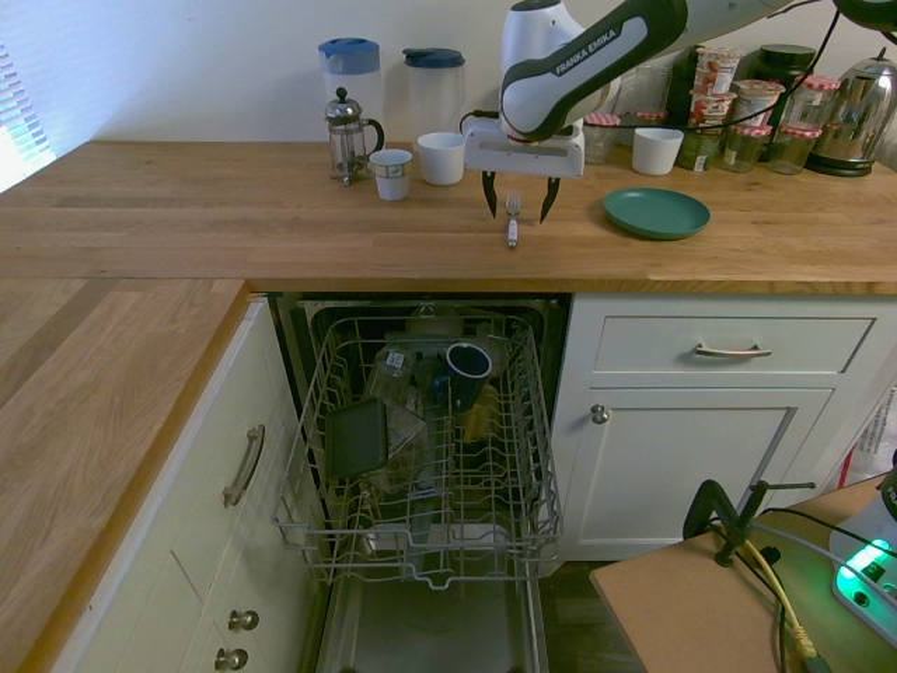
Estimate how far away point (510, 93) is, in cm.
70.0
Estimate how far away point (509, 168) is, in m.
0.919
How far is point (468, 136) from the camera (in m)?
0.895
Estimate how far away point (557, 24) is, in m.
0.729
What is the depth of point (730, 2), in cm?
53.7
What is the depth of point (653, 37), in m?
0.568
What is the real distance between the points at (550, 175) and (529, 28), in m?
0.239
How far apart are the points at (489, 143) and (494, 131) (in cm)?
2.4
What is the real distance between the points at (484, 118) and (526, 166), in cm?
10.1
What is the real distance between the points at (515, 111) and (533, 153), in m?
0.191
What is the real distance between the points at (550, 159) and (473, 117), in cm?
14.0
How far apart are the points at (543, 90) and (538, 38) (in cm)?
12.6
